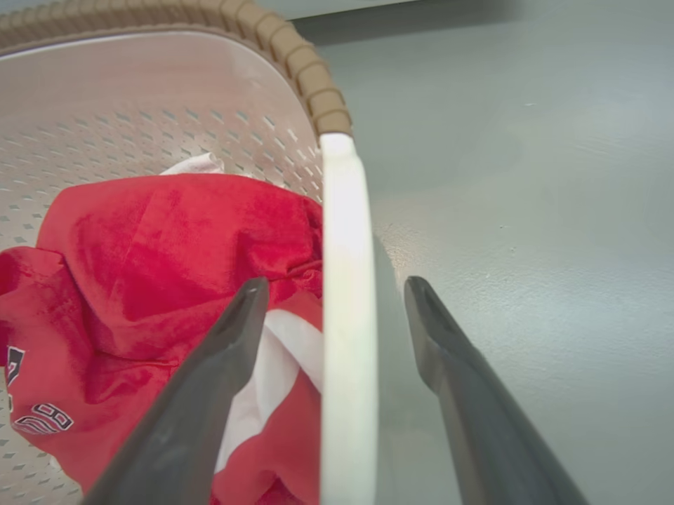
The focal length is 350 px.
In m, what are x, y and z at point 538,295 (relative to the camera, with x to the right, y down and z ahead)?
(0.118, 0.025, 0.197)

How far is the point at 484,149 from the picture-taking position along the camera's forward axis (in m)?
0.225

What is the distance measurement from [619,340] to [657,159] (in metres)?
0.109

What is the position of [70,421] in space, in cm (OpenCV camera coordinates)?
(-11.5, 7.3, 14.4)

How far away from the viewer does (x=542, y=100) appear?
0.222 m

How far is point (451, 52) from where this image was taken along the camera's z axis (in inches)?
9.60

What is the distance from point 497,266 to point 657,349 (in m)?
0.095

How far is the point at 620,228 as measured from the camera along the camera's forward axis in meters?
0.194

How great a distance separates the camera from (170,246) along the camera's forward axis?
145 millimetres

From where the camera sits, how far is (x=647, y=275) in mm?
184

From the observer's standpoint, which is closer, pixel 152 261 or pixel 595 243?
pixel 152 261

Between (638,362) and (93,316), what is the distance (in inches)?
10.80

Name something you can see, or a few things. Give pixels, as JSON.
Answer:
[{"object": "handle", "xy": [349, 280]}]

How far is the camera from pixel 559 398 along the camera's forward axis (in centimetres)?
18.2

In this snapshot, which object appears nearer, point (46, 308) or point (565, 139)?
point (46, 308)

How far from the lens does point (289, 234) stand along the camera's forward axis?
0.150 m

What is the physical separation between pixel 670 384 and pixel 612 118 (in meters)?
0.157
